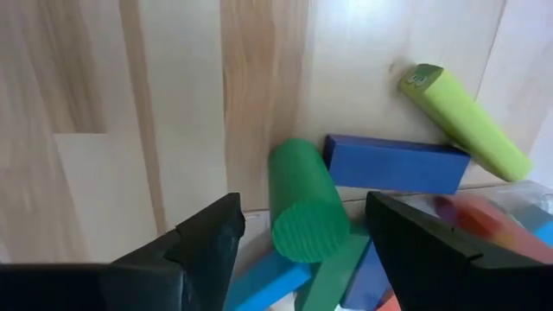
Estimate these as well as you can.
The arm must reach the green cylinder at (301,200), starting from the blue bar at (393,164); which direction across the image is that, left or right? Left.
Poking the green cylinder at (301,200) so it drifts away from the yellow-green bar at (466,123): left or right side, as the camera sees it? Right.
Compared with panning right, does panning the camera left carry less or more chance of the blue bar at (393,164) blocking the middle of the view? Less.
